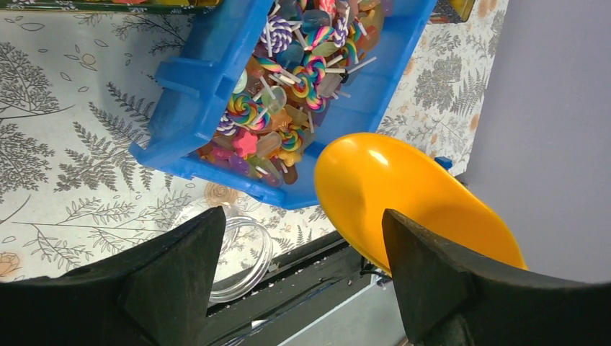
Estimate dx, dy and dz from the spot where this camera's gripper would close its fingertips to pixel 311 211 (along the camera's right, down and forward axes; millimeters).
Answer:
(9, 30, 278)

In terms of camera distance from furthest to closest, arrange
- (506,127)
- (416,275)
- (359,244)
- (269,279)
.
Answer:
(506,127), (269,279), (359,244), (416,275)

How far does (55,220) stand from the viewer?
23.4cm

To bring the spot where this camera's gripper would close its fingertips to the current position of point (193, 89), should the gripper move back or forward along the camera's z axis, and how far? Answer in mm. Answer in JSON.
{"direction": "forward", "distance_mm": 31}

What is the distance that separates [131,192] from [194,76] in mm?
136

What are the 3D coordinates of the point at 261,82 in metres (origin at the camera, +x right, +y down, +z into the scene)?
(-0.038, -0.077, 0.254)

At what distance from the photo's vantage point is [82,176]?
23.7cm

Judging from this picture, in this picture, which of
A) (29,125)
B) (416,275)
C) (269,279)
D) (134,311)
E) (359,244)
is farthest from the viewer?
(269,279)

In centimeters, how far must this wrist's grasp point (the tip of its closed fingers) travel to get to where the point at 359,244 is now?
3.8

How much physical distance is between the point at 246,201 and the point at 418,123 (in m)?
0.344

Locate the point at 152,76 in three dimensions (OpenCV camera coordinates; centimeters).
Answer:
(-12.4, -8.1, 24.7)

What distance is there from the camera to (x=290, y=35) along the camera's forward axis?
0.767 feet

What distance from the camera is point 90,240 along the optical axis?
0.255 metres

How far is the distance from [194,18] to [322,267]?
376mm

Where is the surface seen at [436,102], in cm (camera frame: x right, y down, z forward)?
(23.5, -13.3, 55.8)

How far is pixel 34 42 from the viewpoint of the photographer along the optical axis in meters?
0.197

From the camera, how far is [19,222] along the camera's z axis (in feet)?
0.724

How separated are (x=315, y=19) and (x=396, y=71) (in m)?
0.084

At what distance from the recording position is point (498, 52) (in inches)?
26.78

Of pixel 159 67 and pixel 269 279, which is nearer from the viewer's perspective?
pixel 159 67

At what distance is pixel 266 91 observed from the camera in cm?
25.6

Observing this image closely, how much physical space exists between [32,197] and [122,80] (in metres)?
0.106

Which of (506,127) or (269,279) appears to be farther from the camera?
(506,127)

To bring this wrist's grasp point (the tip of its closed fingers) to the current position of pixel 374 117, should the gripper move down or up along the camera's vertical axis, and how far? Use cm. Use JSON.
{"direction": "up", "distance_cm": 7.0}

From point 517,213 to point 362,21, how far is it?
67.7 centimetres

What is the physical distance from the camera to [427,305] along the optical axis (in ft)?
0.306

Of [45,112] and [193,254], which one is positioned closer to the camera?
[193,254]
